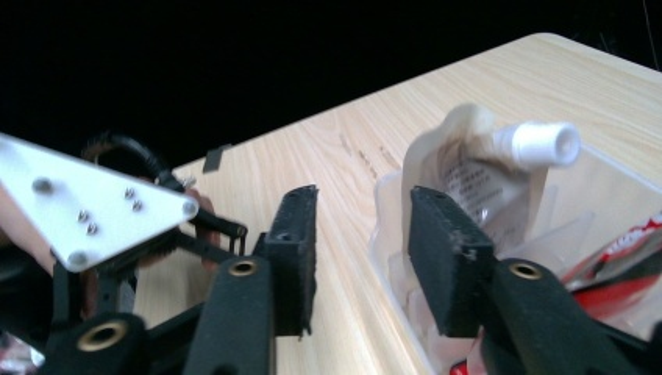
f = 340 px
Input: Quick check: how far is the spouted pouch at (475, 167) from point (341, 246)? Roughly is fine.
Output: It comes to 16 centimeters.
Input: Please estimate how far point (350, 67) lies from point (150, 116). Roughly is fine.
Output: Roughly 52 centimeters.
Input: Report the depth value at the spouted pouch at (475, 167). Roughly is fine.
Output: 17 centimeters from the camera.
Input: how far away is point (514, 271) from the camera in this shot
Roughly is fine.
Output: It's roughly 7 centimeters from the lens.
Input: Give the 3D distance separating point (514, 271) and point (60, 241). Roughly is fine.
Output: I get 18 centimeters.
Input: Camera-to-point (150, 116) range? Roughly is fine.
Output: It's about 81 centimeters away.
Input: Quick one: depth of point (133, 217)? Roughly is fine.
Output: I'd say 17 centimeters.
